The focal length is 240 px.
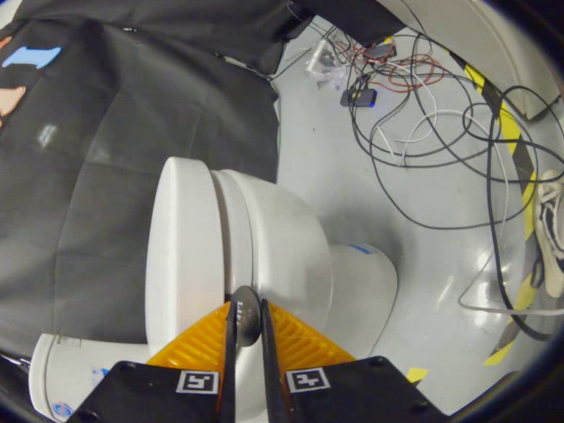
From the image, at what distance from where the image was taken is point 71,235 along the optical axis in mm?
478

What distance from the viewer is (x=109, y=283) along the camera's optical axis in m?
0.531

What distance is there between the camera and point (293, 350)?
0.085 metres

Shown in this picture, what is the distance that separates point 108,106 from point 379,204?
0.886 m

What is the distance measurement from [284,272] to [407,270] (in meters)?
0.364

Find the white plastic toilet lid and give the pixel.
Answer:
(181, 254)

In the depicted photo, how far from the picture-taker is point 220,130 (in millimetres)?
838

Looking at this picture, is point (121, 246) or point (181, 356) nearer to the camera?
point (181, 356)

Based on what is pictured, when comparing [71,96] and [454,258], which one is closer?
[454,258]

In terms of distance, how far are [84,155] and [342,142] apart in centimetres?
76.5

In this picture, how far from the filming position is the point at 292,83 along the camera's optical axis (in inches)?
35.75

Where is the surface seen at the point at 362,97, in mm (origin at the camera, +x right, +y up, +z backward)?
(226, 346, -554)

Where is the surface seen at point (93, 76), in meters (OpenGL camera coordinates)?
(-0.658, 0.580, -0.531)

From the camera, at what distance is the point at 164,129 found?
2.330ft

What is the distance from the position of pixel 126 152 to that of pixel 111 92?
294mm

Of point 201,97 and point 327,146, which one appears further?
point 201,97

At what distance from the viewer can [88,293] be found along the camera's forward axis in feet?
1.570

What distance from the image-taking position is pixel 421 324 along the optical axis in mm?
347
